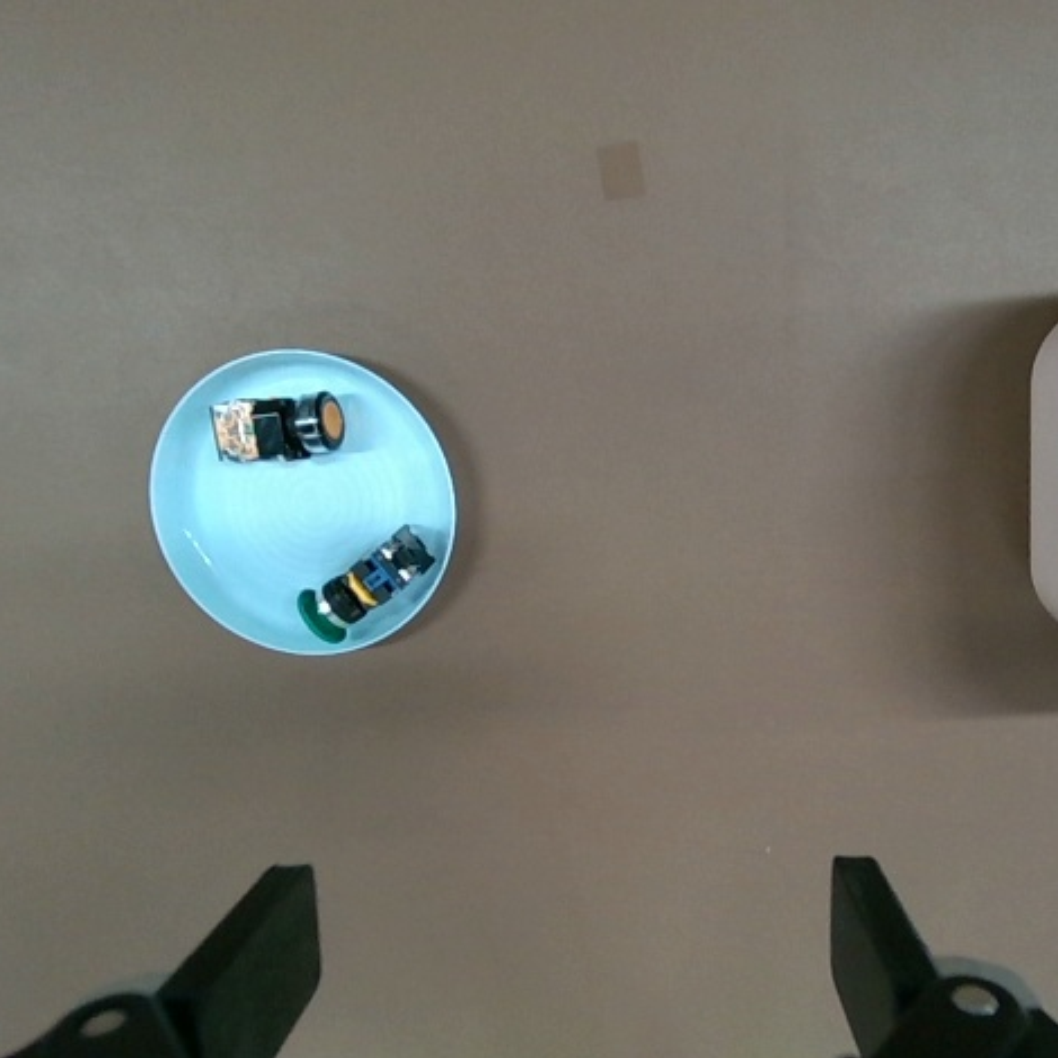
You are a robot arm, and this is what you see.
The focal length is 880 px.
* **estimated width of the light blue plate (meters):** 0.18
